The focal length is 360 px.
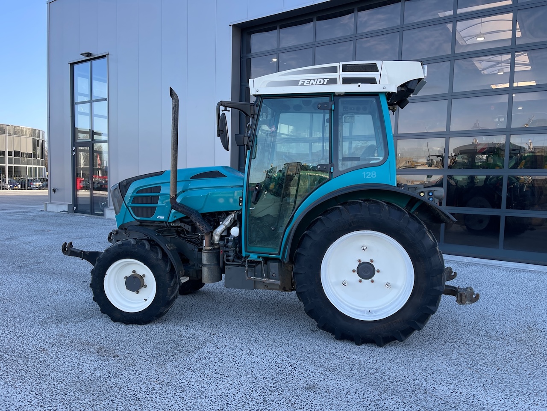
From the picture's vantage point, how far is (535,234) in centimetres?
608

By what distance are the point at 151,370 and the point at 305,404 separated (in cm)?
109

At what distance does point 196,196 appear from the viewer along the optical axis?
3461 millimetres

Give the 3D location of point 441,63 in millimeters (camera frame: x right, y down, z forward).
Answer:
(3069, -2586, 6633)

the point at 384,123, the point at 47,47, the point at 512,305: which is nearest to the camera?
the point at 384,123

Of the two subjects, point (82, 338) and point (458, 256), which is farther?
point (458, 256)

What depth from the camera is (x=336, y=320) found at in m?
2.87

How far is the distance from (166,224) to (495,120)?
5830mm

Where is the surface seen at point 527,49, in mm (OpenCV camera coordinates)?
(4171, -2555, 5977)

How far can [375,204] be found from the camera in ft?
9.25

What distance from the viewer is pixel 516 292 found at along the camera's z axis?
4508 mm

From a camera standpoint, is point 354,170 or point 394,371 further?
point 354,170

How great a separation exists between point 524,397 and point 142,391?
2397 millimetres

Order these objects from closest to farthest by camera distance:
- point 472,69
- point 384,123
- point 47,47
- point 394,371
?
point 394,371, point 384,123, point 472,69, point 47,47

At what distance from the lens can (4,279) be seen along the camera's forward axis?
15.4 ft

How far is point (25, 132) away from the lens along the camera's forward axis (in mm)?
52406

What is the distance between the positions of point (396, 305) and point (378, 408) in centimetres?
88

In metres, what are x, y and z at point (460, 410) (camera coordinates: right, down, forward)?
(1.10, 1.20, 2.13)

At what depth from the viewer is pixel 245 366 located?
258cm

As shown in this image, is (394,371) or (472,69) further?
(472,69)

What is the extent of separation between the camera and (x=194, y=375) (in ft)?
8.06

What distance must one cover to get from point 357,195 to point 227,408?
182 centimetres

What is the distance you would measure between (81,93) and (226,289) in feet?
34.5
